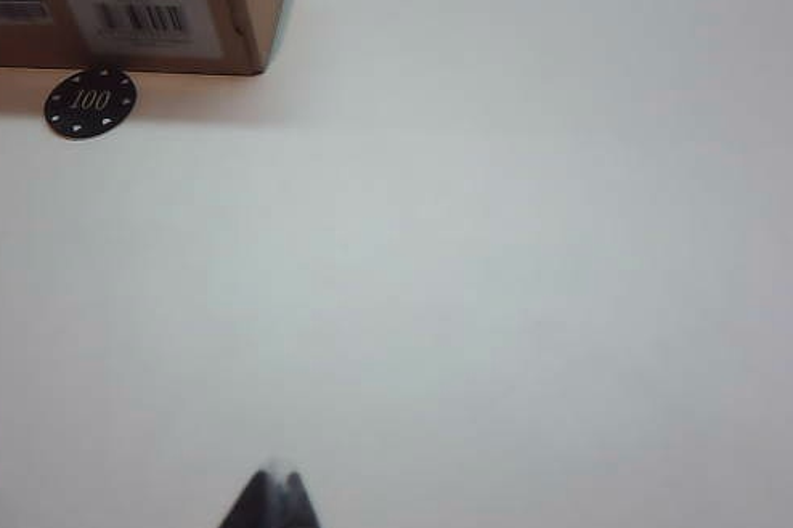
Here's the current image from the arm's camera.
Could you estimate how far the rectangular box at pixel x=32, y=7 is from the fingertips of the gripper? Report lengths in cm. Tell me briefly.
From the fingertips, the distance to the rectangular box at pixel x=32, y=7 comes to 26.4 cm.
